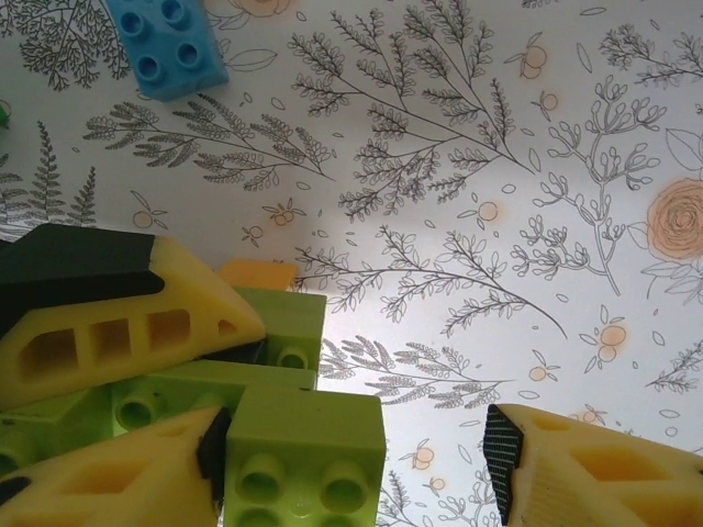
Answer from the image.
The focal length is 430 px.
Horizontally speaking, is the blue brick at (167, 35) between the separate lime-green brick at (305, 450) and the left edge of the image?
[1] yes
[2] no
[1]

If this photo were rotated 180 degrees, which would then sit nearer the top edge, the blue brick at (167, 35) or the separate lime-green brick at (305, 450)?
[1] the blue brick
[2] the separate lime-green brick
[2]

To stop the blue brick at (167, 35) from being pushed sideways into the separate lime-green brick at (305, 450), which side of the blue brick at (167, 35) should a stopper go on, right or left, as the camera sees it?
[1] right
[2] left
[1]

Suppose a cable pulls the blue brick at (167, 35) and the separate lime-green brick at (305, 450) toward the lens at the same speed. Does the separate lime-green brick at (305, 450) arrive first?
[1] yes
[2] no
[1]

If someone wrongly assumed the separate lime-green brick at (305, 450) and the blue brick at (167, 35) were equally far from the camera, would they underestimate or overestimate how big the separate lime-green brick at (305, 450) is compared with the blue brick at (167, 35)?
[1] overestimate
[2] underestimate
[1]

